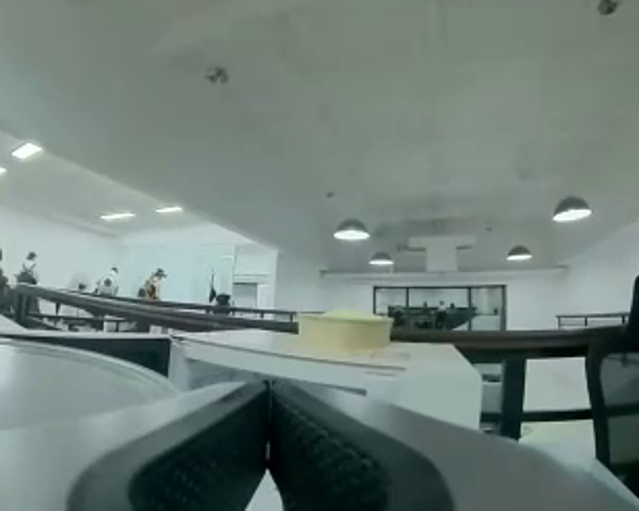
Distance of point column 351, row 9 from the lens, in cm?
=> 227.4 centimetres
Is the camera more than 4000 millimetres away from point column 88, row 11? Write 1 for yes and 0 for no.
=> 0
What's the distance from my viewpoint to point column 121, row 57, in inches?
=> 88.4 inches
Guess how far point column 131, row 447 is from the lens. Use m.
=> 0.058 metres
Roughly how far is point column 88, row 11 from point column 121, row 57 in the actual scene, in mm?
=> 536 millimetres
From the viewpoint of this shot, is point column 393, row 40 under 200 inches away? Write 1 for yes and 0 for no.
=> 1
